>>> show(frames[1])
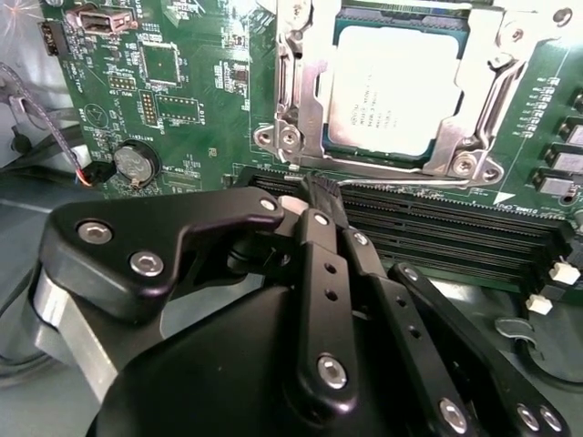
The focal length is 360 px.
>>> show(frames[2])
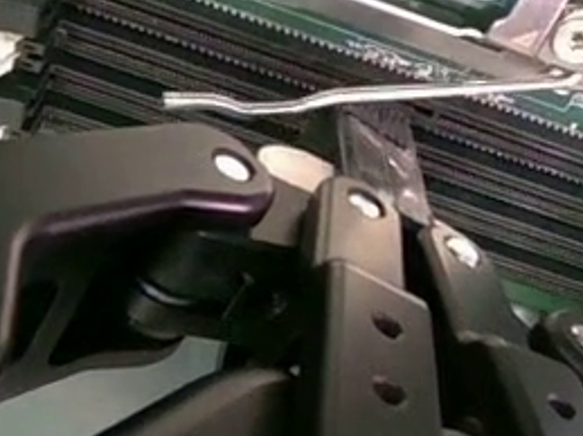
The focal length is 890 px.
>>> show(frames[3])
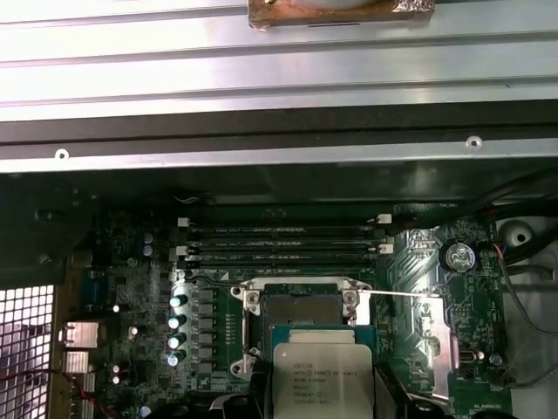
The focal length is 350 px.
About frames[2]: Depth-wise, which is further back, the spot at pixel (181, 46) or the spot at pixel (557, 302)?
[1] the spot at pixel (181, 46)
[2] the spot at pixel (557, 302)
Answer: 2
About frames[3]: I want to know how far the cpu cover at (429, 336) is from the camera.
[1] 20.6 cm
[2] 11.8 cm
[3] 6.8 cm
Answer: 1
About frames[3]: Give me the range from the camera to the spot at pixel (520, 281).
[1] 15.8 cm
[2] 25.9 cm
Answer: 2
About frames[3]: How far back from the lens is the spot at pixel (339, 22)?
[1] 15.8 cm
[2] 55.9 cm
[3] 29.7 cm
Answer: 3
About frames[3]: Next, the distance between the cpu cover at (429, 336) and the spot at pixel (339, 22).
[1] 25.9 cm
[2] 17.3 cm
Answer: 1
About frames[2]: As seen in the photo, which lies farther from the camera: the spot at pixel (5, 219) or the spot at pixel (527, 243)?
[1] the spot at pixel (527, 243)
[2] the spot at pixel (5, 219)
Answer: 1
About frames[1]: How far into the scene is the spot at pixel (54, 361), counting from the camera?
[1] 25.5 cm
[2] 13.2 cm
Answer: 2
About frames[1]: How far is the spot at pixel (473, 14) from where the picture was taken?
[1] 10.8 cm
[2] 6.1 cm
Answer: 1
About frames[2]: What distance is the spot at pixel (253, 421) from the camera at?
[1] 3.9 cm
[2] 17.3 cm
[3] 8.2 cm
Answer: 3
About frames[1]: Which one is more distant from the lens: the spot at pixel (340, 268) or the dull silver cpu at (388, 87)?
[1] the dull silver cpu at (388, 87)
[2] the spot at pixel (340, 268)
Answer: 1
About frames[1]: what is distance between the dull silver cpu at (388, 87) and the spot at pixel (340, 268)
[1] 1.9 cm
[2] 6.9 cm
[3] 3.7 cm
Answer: 2
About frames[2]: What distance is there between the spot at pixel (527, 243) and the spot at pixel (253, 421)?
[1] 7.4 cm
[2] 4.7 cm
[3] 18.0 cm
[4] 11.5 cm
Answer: 4
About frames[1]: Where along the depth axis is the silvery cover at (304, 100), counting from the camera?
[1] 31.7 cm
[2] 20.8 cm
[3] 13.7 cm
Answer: 3
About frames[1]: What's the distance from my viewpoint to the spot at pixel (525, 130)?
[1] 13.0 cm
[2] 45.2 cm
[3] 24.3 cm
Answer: 1
